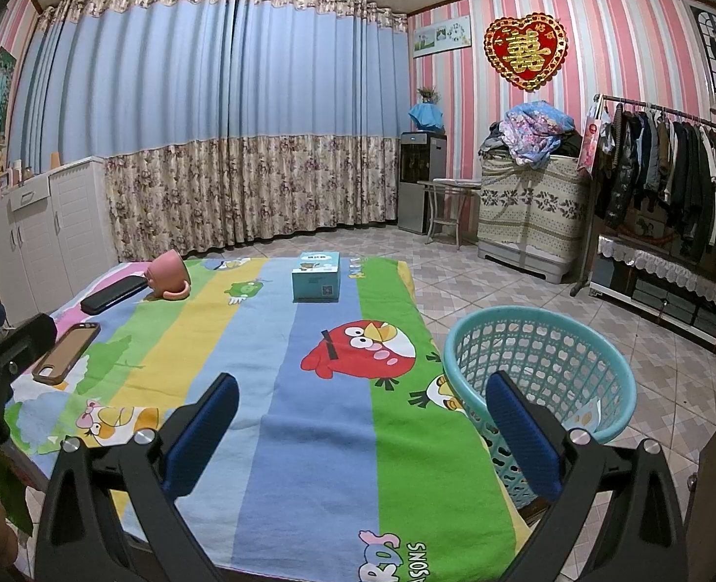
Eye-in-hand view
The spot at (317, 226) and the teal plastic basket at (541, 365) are 2.66 meters apart.
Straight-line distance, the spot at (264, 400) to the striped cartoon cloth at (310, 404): 0.04 meters.
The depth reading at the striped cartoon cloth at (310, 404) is 0.26 meters.
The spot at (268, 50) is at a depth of 1.90 meters.
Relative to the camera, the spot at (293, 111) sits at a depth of 2.29 meters.
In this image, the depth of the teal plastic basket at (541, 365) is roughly 0.40 meters.
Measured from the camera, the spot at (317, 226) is 2.86 meters away.
